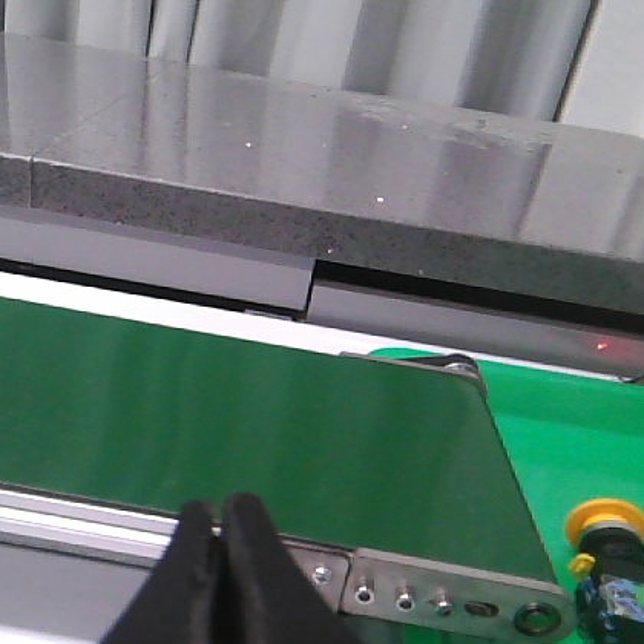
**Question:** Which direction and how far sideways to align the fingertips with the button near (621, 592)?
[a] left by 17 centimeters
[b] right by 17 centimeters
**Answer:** b

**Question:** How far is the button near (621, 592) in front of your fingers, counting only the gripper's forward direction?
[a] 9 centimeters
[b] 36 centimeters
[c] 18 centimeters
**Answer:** c

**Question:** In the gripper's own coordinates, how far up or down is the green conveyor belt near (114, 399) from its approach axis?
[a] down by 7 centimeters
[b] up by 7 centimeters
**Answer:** a

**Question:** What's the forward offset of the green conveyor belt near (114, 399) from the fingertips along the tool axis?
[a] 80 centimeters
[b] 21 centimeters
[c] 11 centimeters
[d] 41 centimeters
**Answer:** b

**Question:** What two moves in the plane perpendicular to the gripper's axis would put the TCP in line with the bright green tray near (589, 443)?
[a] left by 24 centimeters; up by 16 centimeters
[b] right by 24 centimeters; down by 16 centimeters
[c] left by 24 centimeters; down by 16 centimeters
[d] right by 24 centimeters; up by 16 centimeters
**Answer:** b

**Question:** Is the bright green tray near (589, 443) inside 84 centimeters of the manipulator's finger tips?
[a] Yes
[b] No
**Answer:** a

